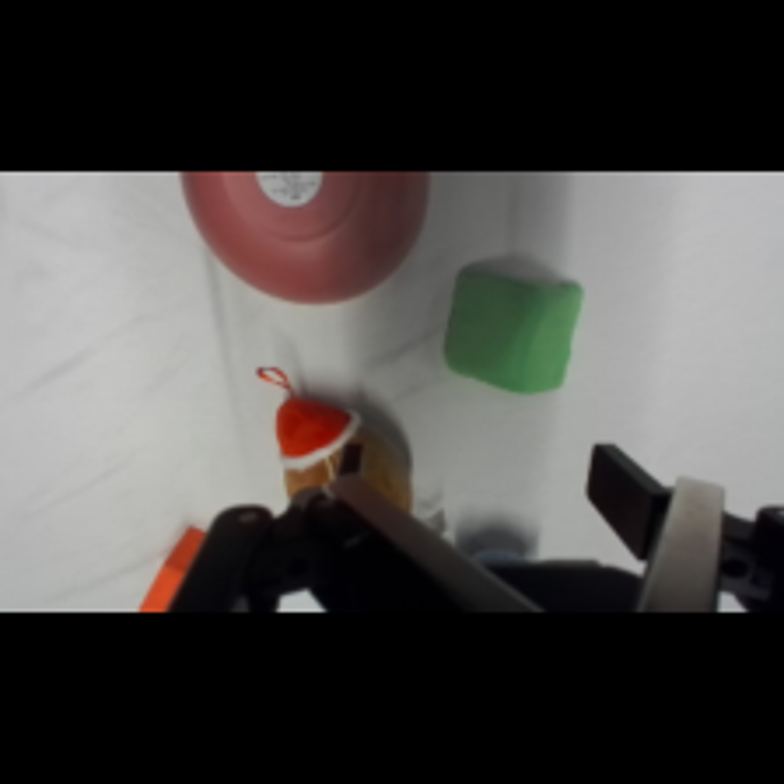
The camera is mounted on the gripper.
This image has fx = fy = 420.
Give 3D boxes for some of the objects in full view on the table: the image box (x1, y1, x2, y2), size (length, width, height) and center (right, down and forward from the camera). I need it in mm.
- green block: [444, 270, 584, 396]; [94, 79, 44]; [90, -45, 318] mm
- plush toy with santa hat: [259, 368, 413, 511]; [141, 67, 67]; [-45, 41, 329] mm

